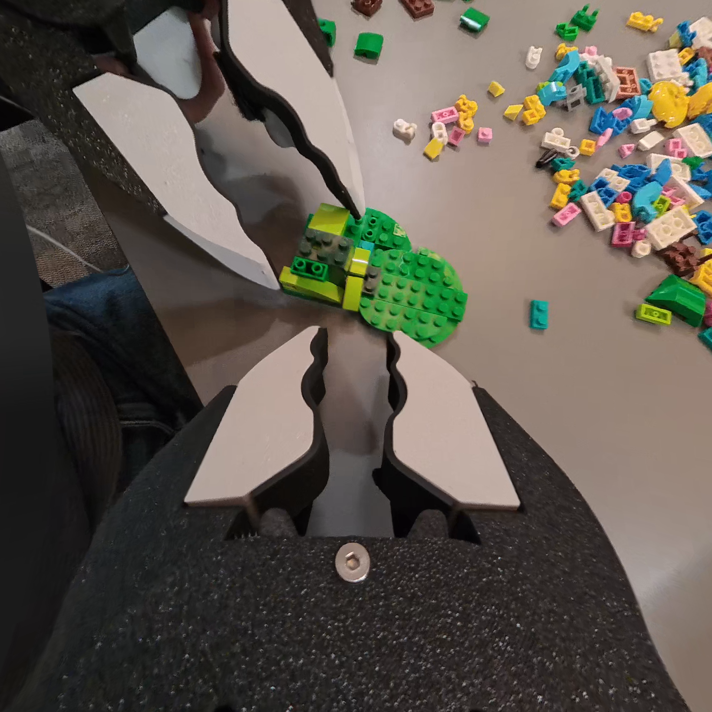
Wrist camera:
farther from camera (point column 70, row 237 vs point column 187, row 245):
Point column 70, row 237
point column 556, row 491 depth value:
6.5 centimetres
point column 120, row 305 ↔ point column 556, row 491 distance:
35.0 centimetres
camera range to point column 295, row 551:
5.0 centimetres
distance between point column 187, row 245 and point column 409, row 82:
18.3 centimetres
